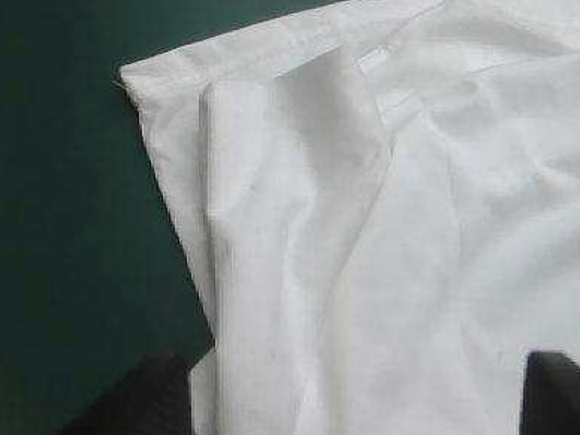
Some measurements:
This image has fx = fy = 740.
<question>Which is nearer to us in this shot, point (558, 369) or point (353, 317)? Return JSON.</question>
<answer>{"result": "point (558, 369)"}</answer>
